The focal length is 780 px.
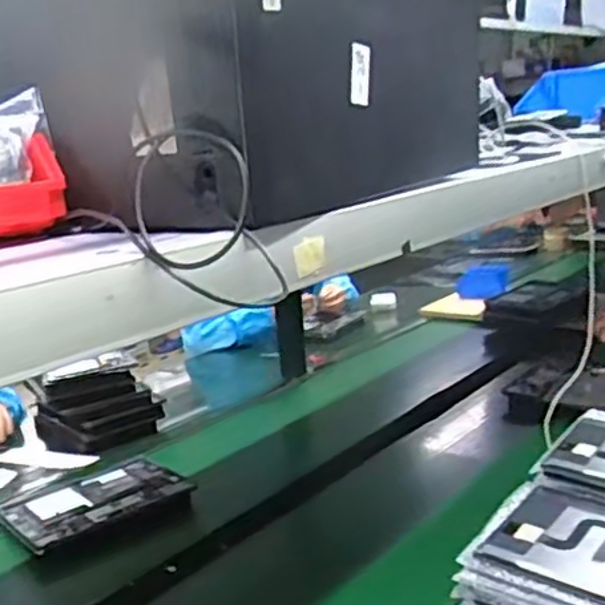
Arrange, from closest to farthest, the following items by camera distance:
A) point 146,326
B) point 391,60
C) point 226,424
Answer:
point 146,326
point 391,60
point 226,424

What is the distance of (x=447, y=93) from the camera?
0.76m

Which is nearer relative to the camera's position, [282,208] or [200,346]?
[282,208]

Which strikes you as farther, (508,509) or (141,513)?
(141,513)

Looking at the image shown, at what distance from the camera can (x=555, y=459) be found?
87.3cm

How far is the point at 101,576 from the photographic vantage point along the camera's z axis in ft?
3.52

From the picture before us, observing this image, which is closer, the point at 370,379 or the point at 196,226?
the point at 196,226

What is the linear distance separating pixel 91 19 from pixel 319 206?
0.679 feet

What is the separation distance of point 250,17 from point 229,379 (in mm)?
1592

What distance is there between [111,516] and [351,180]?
0.69 meters

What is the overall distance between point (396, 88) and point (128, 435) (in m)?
0.96

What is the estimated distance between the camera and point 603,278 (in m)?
1.36

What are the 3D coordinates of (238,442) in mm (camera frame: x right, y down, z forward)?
(-130, 283, 1559)

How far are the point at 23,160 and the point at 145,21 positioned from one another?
0.14m

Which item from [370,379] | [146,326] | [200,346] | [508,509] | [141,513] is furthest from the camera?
[200,346]

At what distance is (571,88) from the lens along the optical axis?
2.58 metres

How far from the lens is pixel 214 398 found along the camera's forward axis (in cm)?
205.8

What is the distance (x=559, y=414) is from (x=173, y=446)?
69.8 centimetres

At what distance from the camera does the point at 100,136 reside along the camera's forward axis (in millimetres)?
601

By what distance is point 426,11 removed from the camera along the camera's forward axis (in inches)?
26.22

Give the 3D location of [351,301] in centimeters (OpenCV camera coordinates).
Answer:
(13.2, 0.0, 220.2)

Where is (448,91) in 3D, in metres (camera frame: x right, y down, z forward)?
(0.131, -0.190, 0.755)

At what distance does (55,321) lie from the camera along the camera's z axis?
1.366 feet
